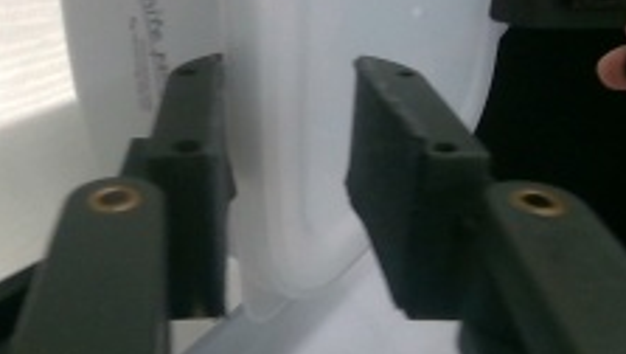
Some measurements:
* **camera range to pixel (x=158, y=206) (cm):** 7.3
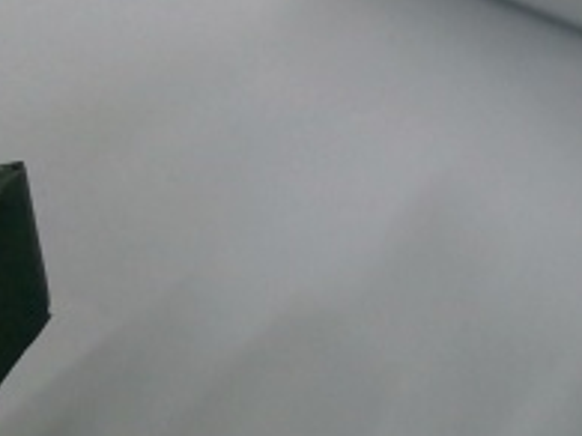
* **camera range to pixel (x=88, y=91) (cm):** 15.3
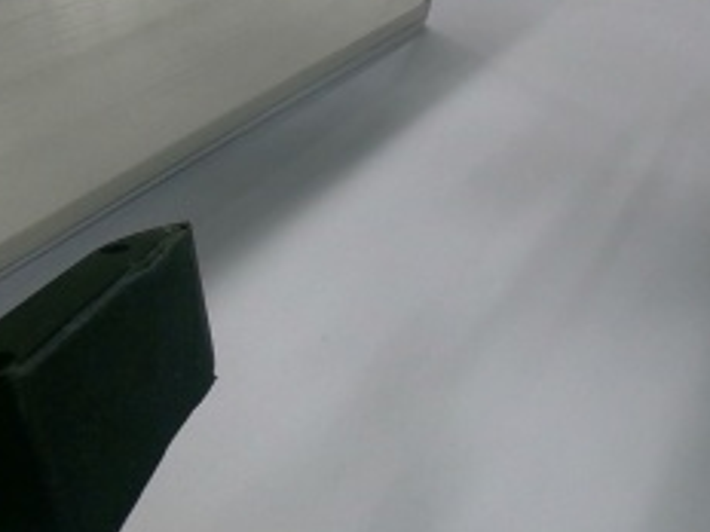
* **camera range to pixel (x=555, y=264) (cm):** 25.1
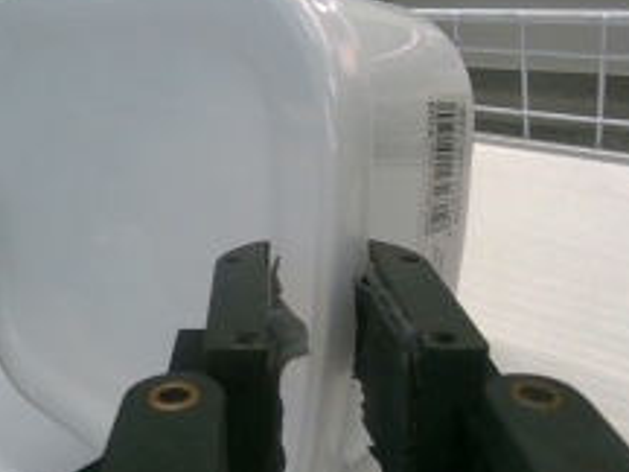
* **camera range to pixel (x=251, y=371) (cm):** 7.5
